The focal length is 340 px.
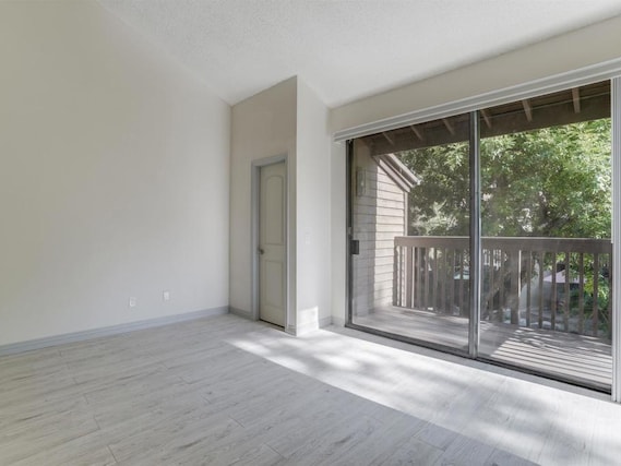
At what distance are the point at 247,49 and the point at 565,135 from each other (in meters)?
3.21

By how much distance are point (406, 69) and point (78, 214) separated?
380 centimetres

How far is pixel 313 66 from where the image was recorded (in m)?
3.74

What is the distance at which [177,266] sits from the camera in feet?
14.7

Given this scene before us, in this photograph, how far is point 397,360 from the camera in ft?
10.6

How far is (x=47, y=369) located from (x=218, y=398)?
172 cm

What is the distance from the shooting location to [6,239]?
3266 millimetres

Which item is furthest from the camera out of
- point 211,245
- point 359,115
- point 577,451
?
point 211,245

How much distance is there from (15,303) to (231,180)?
9.34 ft

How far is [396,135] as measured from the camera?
3.83m

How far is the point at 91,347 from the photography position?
11.5 ft

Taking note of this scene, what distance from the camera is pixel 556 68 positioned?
272 cm

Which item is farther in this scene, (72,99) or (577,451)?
(72,99)

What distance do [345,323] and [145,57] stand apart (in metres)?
4.16

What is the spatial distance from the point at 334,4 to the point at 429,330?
3.26m

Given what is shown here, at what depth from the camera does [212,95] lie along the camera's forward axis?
188 inches

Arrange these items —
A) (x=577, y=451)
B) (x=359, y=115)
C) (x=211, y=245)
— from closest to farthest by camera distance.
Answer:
(x=577, y=451)
(x=359, y=115)
(x=211, y=245)

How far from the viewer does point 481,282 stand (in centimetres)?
322

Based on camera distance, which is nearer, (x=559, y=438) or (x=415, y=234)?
(x=559, y=438)

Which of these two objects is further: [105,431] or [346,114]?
[346,114]

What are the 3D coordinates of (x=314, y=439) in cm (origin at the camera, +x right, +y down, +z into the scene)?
(3, 125, 205)

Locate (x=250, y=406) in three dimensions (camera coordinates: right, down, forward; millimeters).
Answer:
(-429, 1235, 2404)

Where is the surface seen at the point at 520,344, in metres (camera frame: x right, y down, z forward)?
(1.88, 1.00, 3.07)
